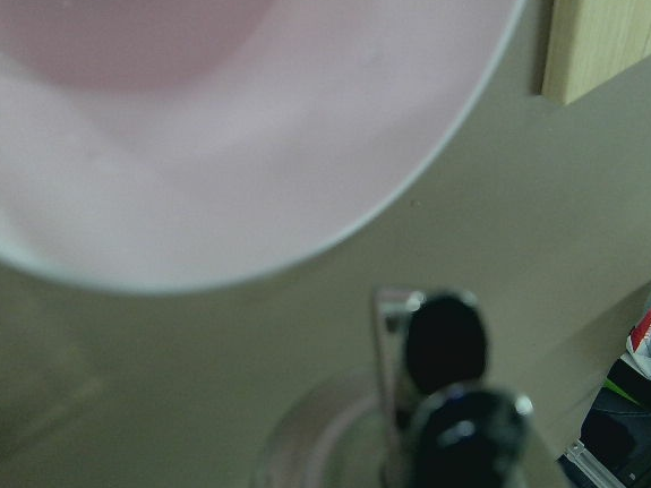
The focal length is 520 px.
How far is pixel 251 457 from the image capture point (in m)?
0.37

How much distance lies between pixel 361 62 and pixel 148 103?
0.134 feet

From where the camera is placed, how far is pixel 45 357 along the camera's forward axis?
220mm

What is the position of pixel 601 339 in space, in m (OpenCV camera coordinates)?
(0.379, 0.130, 0.707)

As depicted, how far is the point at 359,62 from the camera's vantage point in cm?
9.0

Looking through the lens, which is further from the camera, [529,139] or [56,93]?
[529,139]

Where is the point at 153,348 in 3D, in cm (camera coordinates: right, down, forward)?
(-8.2, 5.0, 25.1)

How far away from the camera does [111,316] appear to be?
0.23 metres

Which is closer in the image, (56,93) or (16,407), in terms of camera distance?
(56,93)

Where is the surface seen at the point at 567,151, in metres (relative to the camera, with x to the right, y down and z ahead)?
(0.165, -0.063, 0.353)

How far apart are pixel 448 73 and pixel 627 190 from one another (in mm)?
444

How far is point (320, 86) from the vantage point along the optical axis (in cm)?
9.3

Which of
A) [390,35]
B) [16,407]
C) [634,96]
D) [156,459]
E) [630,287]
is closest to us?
[390,35]

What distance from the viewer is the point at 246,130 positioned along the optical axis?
9.5 cm

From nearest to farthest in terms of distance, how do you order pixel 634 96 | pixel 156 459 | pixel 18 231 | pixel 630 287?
pixel 18 231
pixel 156 459
pixel 634 96
pixel 630 287

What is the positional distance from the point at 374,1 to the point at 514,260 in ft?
1.17

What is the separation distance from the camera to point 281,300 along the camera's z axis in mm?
282

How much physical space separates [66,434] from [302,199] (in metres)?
0.23

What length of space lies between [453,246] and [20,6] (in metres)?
0.28

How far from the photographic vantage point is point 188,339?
0.26m

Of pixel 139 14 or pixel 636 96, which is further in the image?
pixel 636 96

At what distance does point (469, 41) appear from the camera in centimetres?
7.7

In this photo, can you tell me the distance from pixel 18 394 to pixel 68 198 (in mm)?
196
